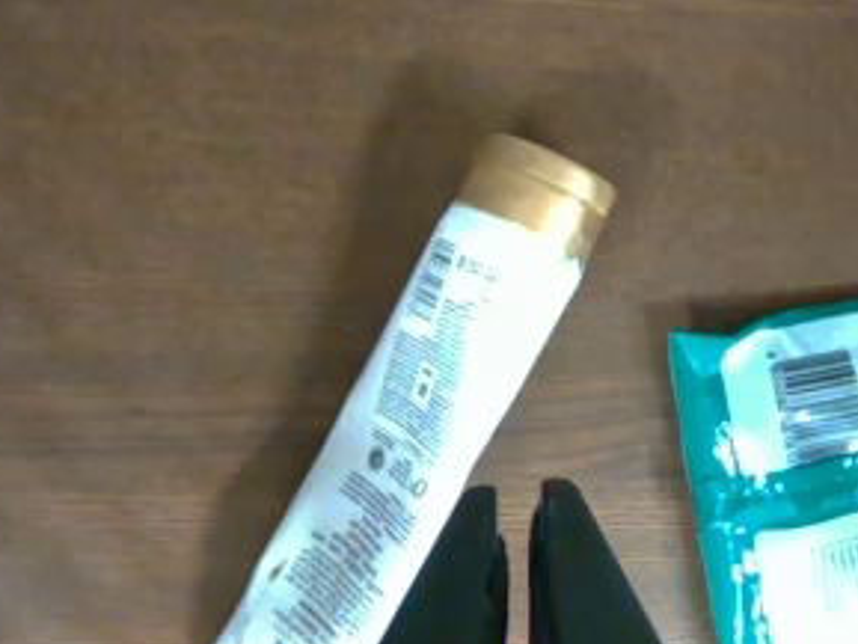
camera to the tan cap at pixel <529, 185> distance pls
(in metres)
About 0.296 m.
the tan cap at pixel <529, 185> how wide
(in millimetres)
About 24 mm, judging by the image.
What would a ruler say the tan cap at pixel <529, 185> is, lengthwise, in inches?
Around 1.7 in, longest side.
